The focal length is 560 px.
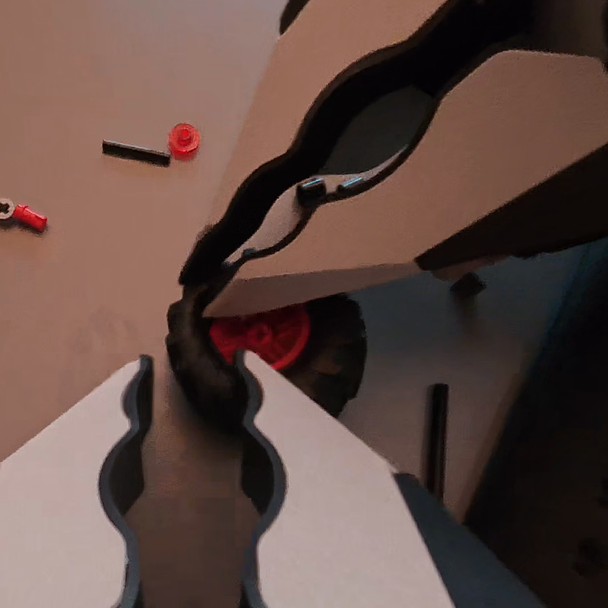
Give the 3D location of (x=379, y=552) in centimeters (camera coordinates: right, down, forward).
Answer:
(1.0, 3.6, 7.8)

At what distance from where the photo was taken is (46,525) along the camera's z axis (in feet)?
0.239

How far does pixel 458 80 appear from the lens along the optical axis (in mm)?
128

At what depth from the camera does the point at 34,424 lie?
156mm

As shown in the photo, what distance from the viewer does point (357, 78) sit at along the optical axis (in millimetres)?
139

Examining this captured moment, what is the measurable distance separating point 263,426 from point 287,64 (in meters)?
0.086

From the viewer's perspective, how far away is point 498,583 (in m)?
0.076

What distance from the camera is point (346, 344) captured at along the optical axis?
0.165m

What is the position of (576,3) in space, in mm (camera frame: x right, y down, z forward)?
(49, -54, 136)

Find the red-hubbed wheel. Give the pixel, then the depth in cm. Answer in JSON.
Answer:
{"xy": [276, 335], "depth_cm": 16.3}

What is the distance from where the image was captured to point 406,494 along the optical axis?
91 mm

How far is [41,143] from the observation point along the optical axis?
19.6 centimetres
